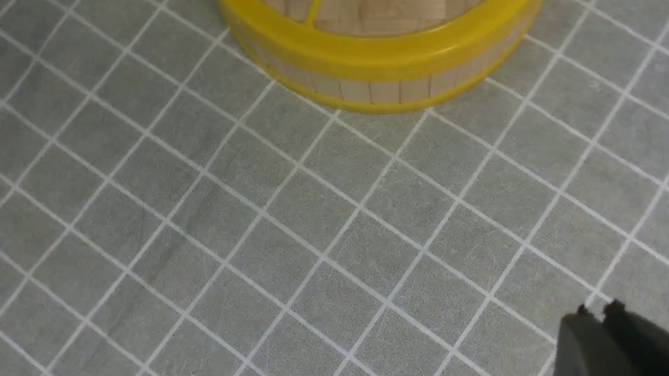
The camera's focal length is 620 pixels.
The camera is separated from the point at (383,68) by 0.351 meters.
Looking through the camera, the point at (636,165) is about 0.392 meters away.
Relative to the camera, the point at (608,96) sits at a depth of 0.405 meters.
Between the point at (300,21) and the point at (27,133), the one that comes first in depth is the point at (300,21).
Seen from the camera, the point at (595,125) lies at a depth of 0.401 meters.
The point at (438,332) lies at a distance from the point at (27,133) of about 0.312 meters.
